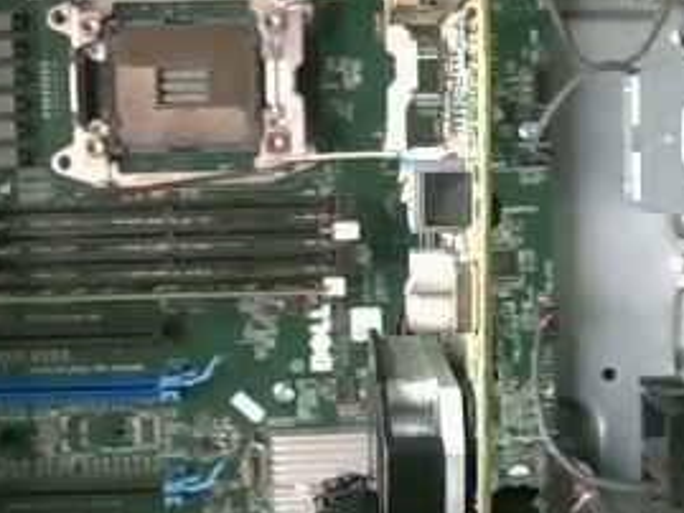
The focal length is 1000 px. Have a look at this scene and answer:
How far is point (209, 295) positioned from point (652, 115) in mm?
180

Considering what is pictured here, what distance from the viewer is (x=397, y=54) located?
340 mm

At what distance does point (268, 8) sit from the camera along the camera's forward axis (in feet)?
1.260

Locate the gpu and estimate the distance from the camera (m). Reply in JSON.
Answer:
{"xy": [425, 468], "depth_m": 0.134}

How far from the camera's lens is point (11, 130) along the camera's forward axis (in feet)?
1.262

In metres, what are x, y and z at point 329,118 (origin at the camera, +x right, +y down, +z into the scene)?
(-0.005, -0.054, 0.390)

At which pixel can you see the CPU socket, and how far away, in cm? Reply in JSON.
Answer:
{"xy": [186, 74], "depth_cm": 38.7}

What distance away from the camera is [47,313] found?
1.302ft

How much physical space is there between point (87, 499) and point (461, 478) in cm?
30.1

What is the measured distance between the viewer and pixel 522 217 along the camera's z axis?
39.3cm

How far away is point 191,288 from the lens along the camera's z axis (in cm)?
39.3

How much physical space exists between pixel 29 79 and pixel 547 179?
206 mm

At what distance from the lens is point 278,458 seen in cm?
39.7

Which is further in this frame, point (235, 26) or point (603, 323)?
point (603, 323)

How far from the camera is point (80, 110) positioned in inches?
15.15

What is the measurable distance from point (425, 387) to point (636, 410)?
0.967ft

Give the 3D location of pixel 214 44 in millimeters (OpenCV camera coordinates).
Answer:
(-49, -82, 386)
